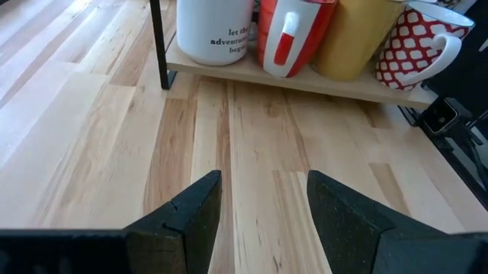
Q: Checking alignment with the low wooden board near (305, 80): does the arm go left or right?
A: Right
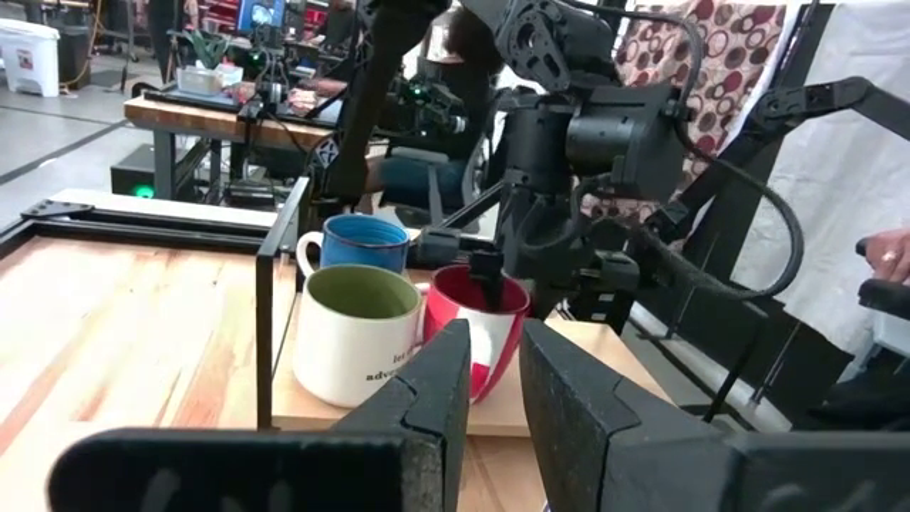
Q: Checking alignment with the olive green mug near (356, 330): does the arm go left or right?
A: Left
